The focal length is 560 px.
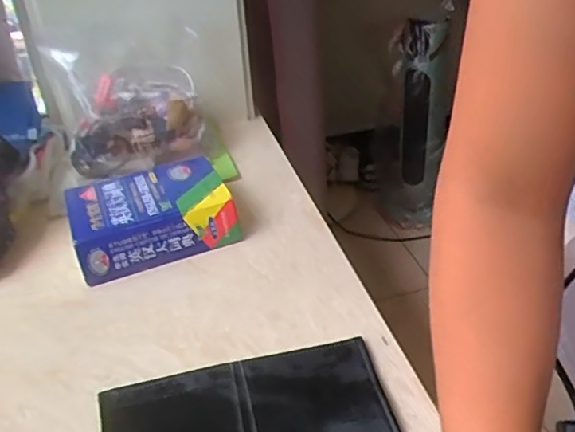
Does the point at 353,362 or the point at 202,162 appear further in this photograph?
the point at 202,162

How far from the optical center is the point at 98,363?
61.4 centimetres

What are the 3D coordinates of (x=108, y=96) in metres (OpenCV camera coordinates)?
(-0.302, -0.203, 0.950)

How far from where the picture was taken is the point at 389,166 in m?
2.012

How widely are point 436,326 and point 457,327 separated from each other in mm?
15

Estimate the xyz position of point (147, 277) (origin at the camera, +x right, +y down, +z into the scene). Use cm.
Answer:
(-18.4, 8.1, 73.8)

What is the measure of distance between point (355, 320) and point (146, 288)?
0.889 ft

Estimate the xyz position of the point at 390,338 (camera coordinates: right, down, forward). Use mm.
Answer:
(112, 133, 612)

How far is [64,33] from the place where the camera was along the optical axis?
2.665 feet

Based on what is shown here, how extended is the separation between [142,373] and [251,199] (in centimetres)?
34.4

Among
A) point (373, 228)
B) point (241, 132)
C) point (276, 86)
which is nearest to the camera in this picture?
point (241, 132)

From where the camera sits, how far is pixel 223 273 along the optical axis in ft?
2.394

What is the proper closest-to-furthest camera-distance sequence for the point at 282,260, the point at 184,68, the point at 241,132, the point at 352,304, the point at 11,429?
the point at 11,429 < the point at 352,304 < the point at 282,260 < the point at 184,68 < the point at 241,132

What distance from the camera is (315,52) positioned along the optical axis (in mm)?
1445

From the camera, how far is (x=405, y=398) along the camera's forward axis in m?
0.553

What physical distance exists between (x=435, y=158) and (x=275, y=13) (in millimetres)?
931

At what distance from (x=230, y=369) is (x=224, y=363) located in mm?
13

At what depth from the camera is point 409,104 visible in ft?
5.588

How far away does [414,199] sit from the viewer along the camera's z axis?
2001 mm

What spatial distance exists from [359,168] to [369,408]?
1471 millimetres

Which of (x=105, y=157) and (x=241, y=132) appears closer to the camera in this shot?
(x=105, y=157)

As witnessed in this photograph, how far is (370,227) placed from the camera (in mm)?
1931

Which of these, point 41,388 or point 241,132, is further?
point 241,132
